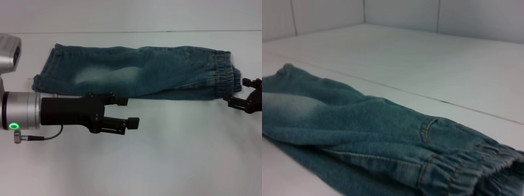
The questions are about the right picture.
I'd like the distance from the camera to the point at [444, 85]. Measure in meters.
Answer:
Around 0.535 meters
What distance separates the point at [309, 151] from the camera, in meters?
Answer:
Around 0.311 meters
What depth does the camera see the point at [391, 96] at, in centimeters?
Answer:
Around 47.9 centimeters
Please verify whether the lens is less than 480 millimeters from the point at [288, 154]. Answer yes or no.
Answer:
Yes
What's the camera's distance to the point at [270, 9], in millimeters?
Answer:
Around 849 millimeters
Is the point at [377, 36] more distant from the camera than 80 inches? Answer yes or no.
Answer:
No
